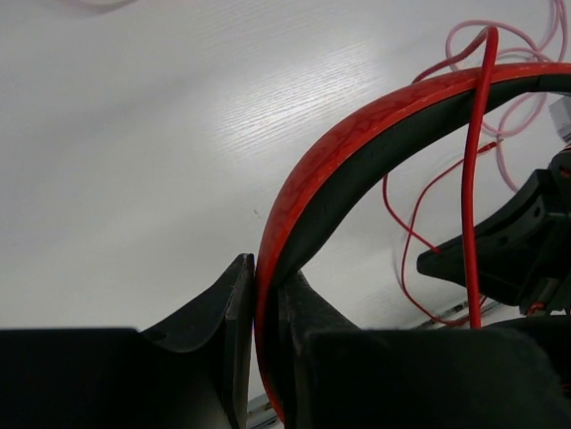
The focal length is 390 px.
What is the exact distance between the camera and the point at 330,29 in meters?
0.461

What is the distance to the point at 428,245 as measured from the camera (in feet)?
1.506

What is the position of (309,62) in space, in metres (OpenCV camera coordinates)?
(0.028, -0.178, 0.455)

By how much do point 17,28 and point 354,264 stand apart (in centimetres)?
45.3

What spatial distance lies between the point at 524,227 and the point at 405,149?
20.6cm

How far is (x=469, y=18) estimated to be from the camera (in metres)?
0.483

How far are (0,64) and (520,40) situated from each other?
0.611 m

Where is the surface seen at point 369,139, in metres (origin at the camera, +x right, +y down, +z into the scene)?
(0.023, -0.020, 0.106)

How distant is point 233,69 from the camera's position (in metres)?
0.444

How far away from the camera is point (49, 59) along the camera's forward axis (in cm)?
41.9

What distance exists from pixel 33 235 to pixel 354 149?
1.372 ft

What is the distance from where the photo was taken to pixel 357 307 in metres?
0.445

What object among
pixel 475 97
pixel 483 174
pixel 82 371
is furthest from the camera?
pixel 483 174

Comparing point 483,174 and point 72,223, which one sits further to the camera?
point 483,174

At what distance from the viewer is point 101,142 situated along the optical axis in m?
0.421

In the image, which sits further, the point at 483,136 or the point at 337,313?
the point at 483,136

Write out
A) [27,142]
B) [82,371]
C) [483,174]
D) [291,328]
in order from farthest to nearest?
[483,174] > [27,142] > [291,328] > [82,371]

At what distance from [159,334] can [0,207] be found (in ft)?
1.419

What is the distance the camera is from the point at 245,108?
0.443m

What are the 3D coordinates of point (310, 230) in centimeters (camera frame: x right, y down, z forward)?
(0.7, 0.5, 11.2)

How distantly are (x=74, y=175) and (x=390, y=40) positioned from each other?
0.395 meters

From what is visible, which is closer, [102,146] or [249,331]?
[249,331]

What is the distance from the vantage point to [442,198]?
1.527ft
